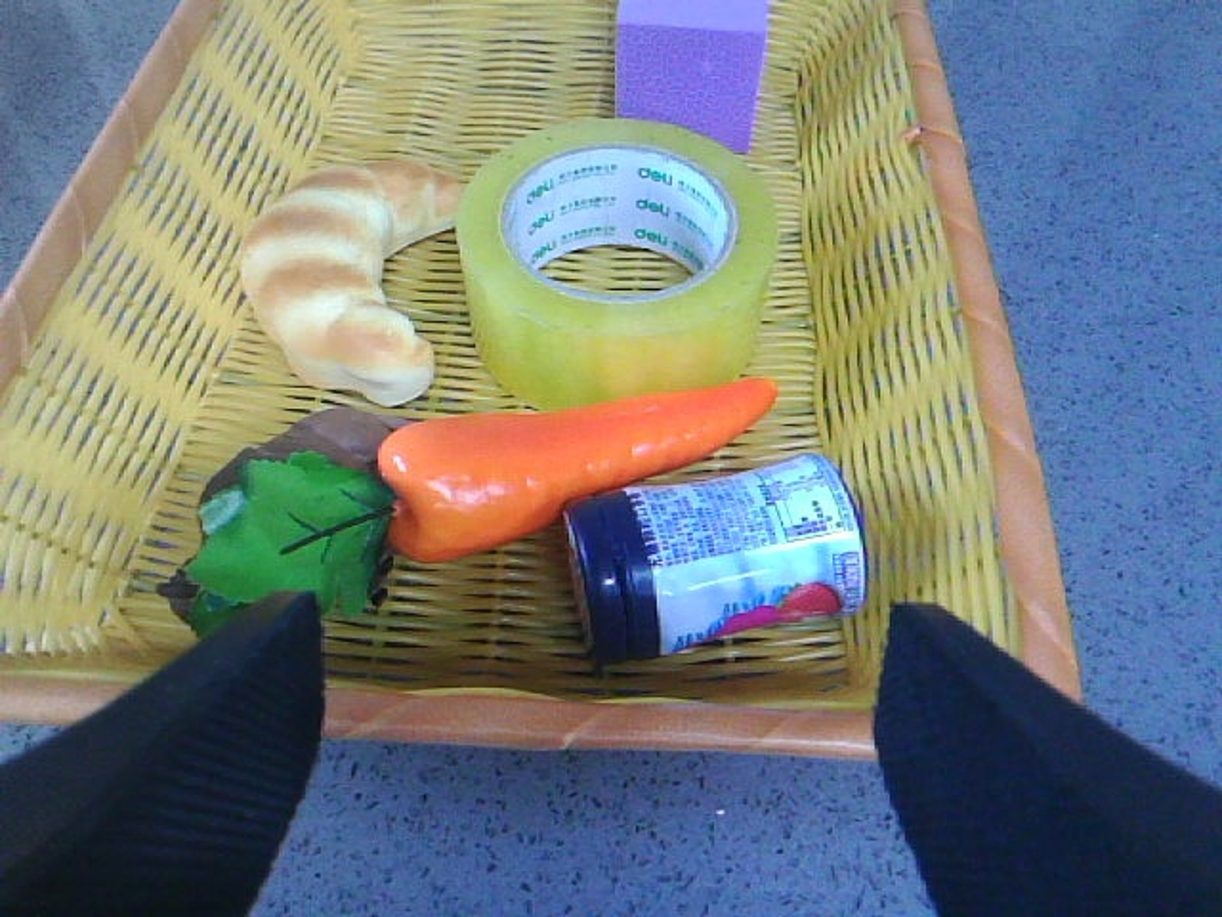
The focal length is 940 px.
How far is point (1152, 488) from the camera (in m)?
0.33
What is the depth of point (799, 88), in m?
0.44
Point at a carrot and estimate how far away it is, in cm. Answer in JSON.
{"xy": [482, 482], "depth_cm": 26.0}
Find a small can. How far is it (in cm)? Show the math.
Location: (680, 564)
Opposite edges: (576, 585), (861, 531)
Apparent size = √((861 − 576)² + (585 − 531)²) = 290 px
Physical size ≈ 7.8 cm
Depth = focal length × physical size ÷ apparent size = 940 × 7.8 ÷ 290 = 25.3 cm
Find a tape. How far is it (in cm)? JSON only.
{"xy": [587, 182], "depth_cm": 35.8}
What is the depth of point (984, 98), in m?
0.46
